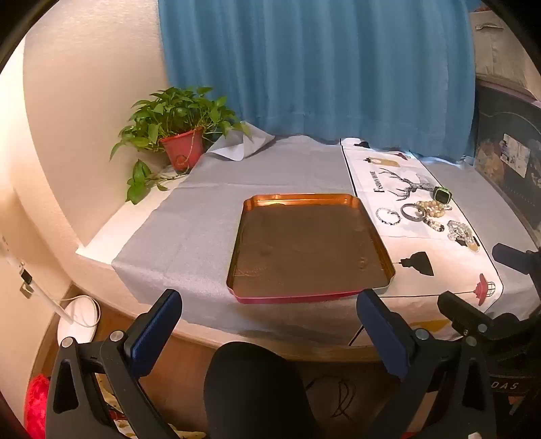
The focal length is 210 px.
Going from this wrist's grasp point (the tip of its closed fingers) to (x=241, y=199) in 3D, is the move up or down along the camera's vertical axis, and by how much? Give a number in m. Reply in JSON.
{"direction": "up", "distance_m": 0.105}

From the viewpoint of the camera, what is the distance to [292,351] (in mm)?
537

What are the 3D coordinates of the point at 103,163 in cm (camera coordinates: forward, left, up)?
(44.7, 48.7, 19.2)

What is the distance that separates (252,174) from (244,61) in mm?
447

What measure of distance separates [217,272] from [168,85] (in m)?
0.805

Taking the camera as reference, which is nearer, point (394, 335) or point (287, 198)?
point (394, 335)

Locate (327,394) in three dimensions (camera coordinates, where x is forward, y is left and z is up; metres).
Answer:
(0.513, -0.195, -0.551)

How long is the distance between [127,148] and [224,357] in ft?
2.160

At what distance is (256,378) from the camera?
0.197 m

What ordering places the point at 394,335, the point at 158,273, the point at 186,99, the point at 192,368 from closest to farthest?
the point at 394,335, the point at 158,273, the point at 186,99, the point at 192,368

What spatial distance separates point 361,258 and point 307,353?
393 mm

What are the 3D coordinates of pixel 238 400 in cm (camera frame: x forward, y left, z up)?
(17.1, 3.4, -18.9)

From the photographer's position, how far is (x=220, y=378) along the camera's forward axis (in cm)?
20.1

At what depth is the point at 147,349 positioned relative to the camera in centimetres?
6.4

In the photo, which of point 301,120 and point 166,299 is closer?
point 166,299

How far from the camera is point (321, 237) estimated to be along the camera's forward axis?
14.20 inches

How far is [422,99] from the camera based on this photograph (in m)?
0.480

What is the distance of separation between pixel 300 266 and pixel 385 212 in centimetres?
23.9

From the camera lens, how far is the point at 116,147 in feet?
1.511

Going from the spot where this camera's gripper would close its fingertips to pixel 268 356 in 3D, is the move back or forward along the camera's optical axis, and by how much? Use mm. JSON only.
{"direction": "forward", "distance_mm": 107}

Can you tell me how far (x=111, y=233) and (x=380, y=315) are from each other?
59.8cm

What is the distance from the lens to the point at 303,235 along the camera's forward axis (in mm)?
370

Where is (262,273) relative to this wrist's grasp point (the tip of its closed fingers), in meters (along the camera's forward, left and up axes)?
(0.183, 0.010, -0.033)

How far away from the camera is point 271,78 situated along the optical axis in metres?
0.591

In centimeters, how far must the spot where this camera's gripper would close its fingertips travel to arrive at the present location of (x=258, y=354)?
16.7

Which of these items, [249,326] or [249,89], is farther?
[249,89]

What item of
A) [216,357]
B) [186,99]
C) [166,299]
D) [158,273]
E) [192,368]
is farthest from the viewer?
[192,368]
